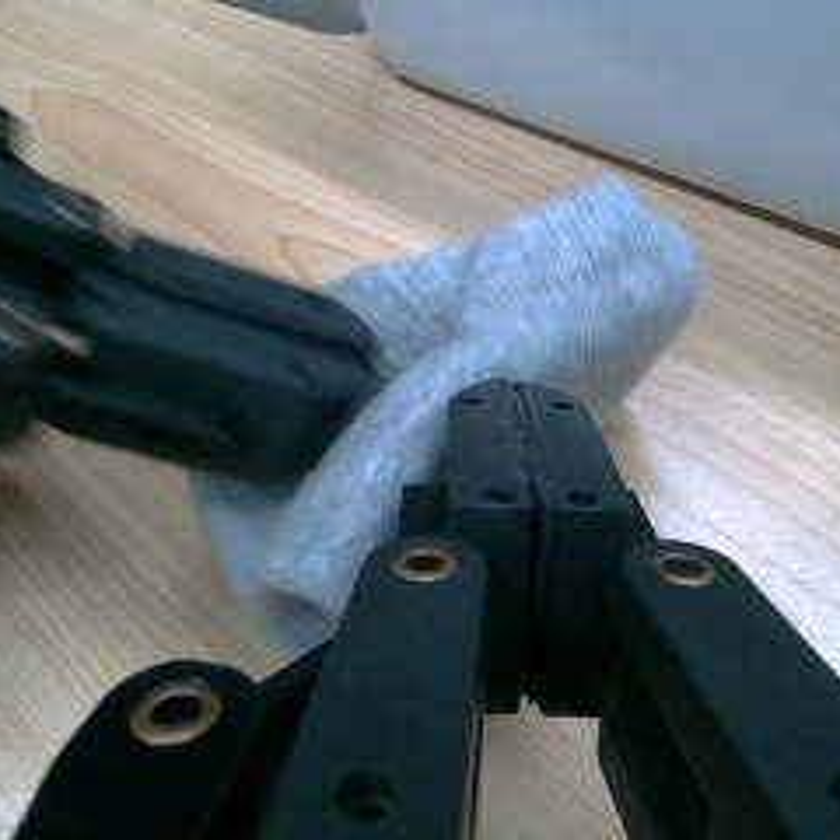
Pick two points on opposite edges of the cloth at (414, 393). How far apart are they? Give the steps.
Physical size ~ 7.4 cm
Edge pixels: (218, 548), (647, 211)
Size in pixels = sqrt((647 - 218)**2 + (548 - 211)**2) = 546 px
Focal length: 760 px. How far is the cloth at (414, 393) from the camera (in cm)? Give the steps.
Depth = focal length * physical size / size in pixels = 760 * 7.4 / 546 = 10.3 cm
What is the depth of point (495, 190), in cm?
19.5
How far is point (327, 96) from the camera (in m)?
0.229
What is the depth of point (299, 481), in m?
0.099
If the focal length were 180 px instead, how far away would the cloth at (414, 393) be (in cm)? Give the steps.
Depth = focal length * physical size / size in pixels = 180 * 7.4 / 546 = 2.4 cm
